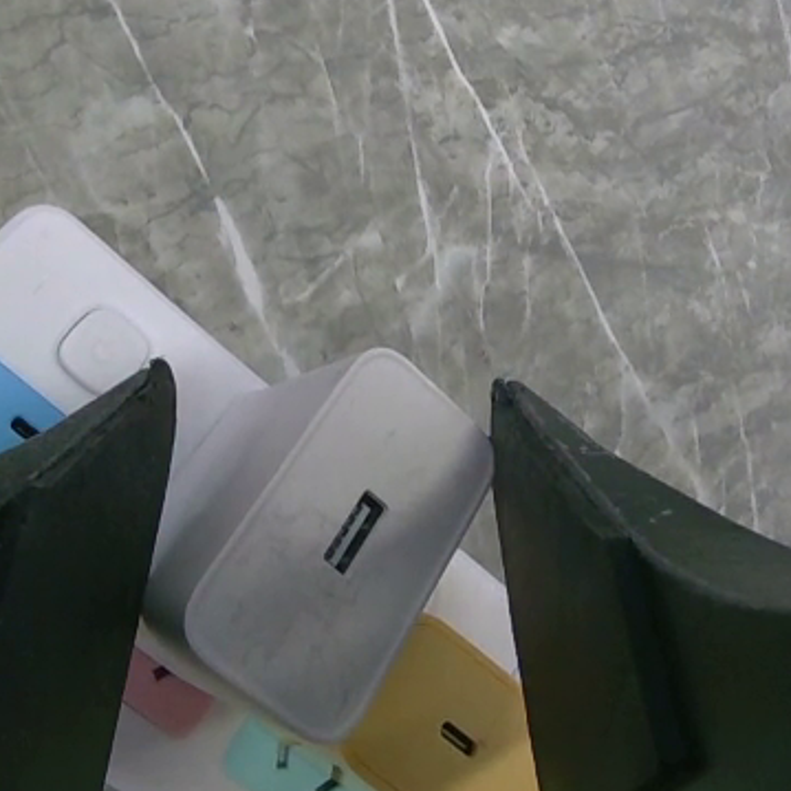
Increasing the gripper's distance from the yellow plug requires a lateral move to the left.
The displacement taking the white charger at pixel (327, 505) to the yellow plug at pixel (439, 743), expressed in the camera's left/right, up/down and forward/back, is 1.8 centimeters to the right, 4.6 centimeters down and 2.0 centimeters forward.
